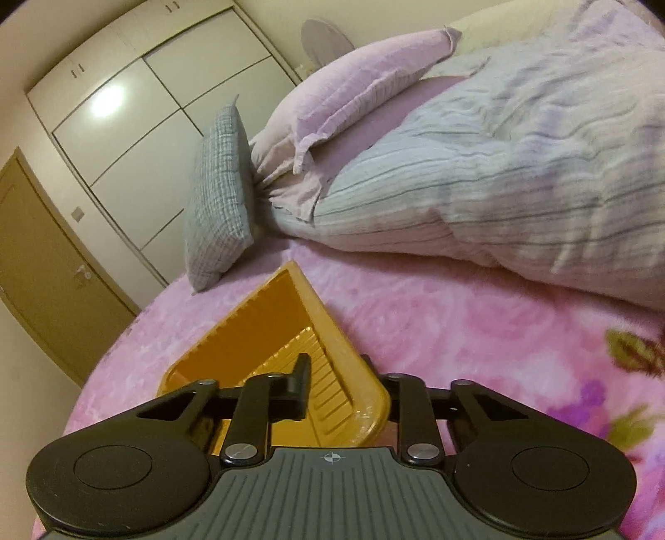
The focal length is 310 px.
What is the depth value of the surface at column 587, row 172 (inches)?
4.1 inches
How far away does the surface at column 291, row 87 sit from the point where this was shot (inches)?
82.4 inches
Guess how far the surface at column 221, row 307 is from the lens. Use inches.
23.2 inches
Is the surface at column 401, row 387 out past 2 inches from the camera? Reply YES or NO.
YES
